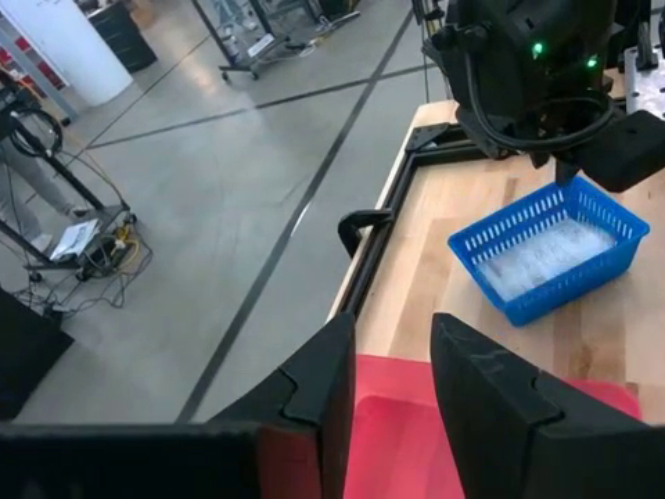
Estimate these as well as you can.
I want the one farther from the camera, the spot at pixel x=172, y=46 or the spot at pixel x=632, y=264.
the spot at pixel x=172, y=46

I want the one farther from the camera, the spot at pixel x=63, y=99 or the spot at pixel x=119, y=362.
the spot at pixel x=63, y=99

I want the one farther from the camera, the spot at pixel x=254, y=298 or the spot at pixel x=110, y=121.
the spot at pixel x=110, y=121

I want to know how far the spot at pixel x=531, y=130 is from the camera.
approx. 0.30 metres

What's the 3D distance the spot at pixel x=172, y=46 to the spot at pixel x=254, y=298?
approx. 4.71 metres

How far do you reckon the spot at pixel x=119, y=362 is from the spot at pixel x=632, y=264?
approx. 2.20 metres

